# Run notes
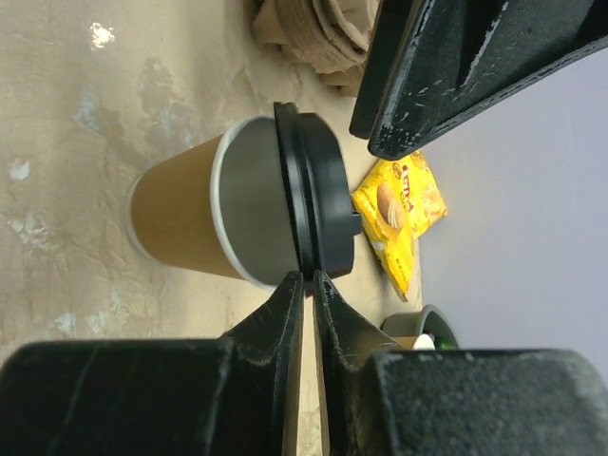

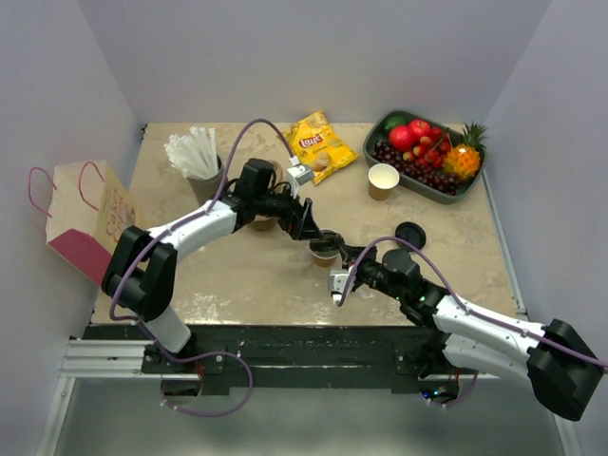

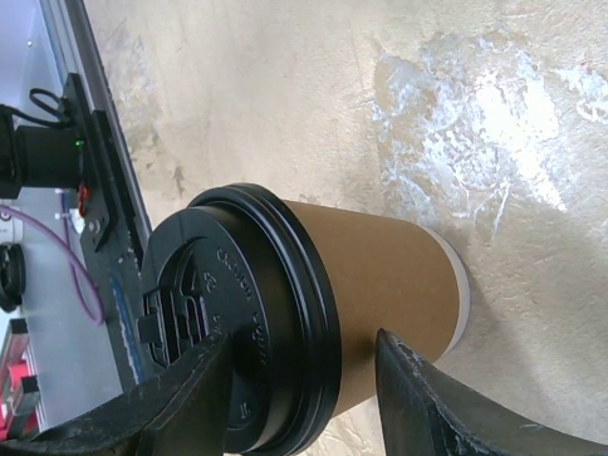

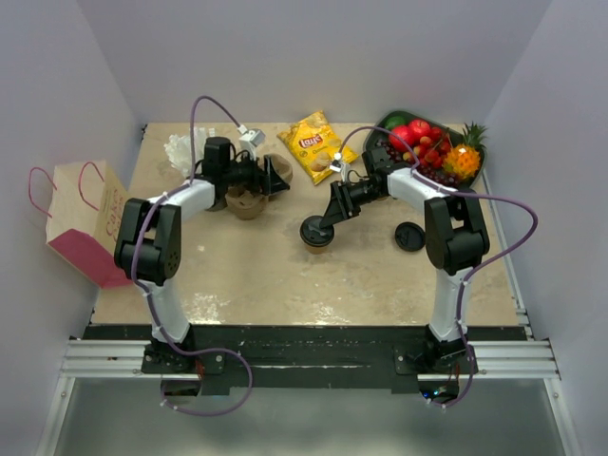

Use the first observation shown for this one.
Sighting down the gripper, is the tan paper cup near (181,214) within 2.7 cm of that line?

no

